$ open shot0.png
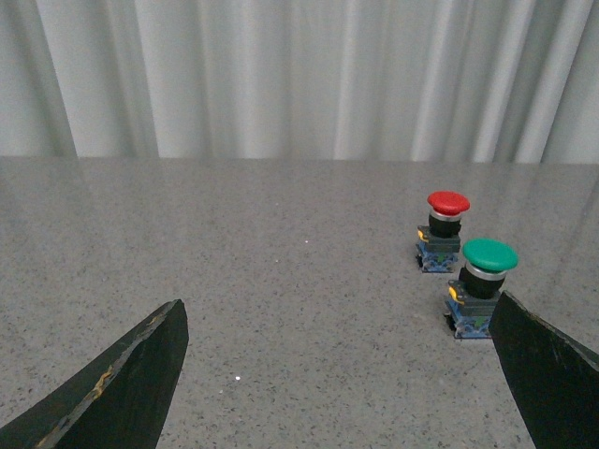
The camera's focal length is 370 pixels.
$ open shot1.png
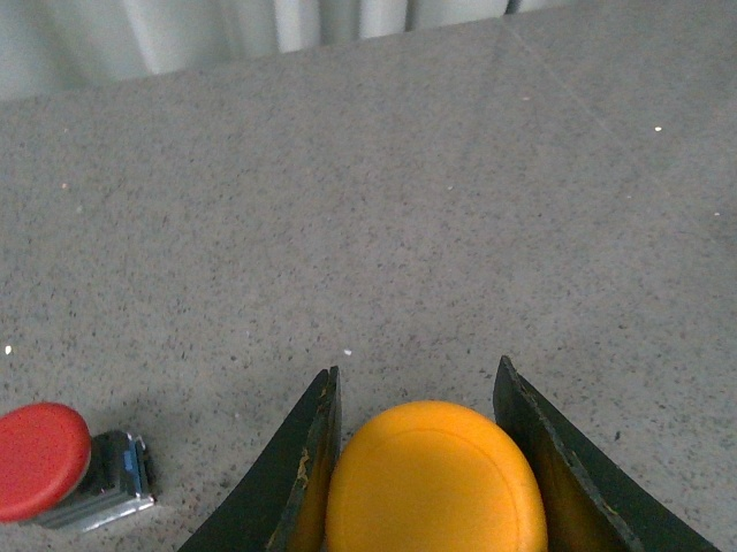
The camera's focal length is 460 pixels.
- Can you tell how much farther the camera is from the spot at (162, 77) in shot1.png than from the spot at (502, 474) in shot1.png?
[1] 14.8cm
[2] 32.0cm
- 2
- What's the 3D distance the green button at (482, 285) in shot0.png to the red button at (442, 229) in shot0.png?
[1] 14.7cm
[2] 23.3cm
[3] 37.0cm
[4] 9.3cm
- 4
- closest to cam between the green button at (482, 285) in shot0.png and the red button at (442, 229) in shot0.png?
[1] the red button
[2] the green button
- 2
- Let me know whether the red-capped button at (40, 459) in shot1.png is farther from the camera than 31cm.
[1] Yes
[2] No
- 2
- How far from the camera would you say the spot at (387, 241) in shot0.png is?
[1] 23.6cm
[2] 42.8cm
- 2
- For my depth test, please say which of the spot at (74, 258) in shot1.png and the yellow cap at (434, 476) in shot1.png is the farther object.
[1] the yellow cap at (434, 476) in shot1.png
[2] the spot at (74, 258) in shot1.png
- 2
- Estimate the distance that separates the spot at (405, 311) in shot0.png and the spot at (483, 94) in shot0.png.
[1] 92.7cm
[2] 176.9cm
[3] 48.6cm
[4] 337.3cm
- 3
